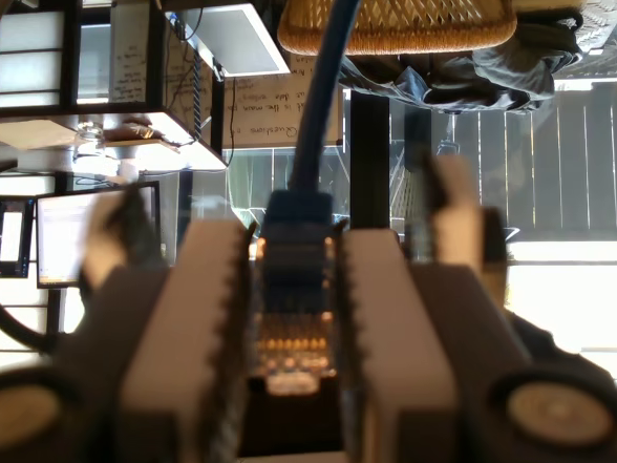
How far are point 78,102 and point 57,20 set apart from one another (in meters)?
0.328

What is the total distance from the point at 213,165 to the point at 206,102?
0.769 feet

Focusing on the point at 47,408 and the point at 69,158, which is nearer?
the point at 47,408

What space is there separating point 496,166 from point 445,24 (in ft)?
6.794

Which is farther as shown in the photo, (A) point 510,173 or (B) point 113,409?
(A) point 510,173

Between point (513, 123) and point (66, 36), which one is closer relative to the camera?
point (66, 36)

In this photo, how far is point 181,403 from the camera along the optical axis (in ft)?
0.250

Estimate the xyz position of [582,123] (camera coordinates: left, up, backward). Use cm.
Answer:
(-140.2, 55.1, -332.1)

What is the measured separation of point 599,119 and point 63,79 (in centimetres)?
257.0

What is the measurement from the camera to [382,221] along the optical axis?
243.8 centimetres

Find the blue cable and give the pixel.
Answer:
(320,104)

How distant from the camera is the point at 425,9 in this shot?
134.2 cm

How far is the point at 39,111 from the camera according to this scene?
174.6cm

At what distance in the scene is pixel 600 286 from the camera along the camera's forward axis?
10.888ft

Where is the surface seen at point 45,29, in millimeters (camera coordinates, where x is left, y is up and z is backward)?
(1040, 796, -2555)

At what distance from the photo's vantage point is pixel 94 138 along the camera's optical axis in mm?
1908

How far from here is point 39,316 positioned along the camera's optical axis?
2.639 metres

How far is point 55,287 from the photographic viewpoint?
2.266 meters
